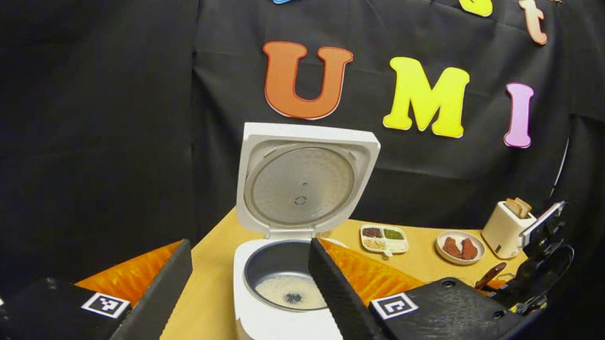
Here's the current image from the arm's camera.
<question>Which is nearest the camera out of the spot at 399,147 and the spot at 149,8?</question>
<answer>the spot at 149,8</answer>
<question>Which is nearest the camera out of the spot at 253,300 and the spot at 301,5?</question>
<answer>the spot at 253,300</answer>
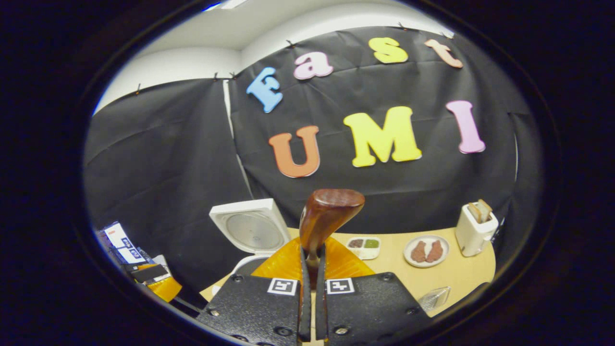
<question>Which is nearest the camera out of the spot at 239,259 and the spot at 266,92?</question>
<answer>the spot at 266,92</answer>
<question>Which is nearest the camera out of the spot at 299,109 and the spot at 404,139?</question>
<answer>the spot at 404,139</answer>
